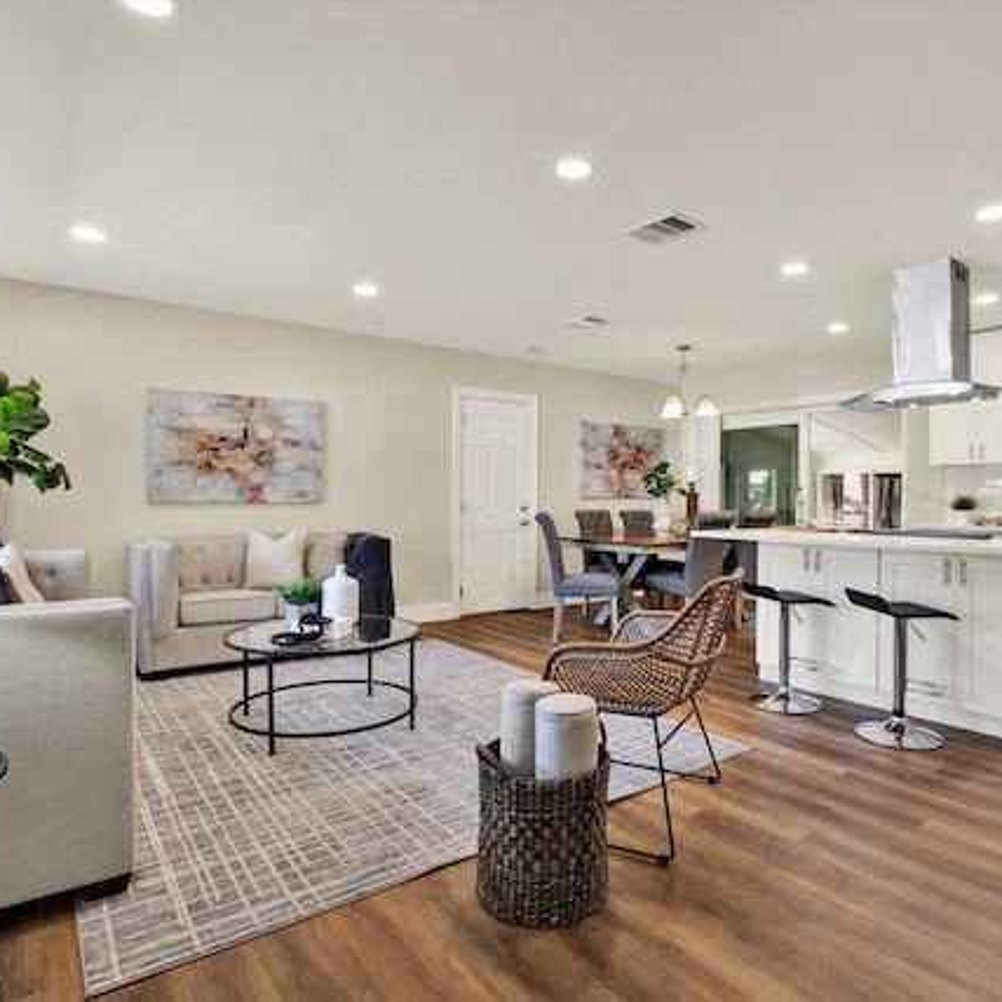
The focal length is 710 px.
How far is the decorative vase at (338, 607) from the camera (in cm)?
345.5
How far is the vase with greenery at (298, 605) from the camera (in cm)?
334.4
